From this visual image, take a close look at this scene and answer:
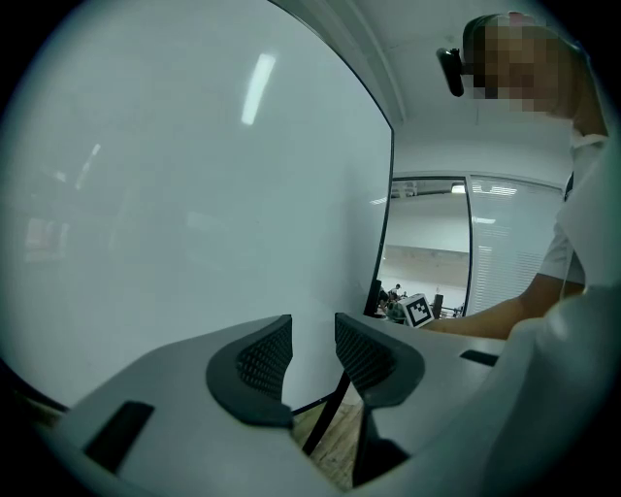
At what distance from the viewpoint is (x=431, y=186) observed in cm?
236.5

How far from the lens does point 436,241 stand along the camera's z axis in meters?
2.30

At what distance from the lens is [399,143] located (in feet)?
4.63

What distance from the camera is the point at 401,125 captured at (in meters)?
1.44

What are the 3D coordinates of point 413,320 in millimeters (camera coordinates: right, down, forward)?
(221, 160, 257)

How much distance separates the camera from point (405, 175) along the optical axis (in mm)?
1310

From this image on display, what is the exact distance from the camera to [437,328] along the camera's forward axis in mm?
246

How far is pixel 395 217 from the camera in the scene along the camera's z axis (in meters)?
2.87

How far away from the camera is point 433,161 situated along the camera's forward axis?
1.14m

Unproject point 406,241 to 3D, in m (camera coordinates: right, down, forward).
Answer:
(1.924, -0.101, 2.659)

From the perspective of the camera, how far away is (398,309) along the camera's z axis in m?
0.29
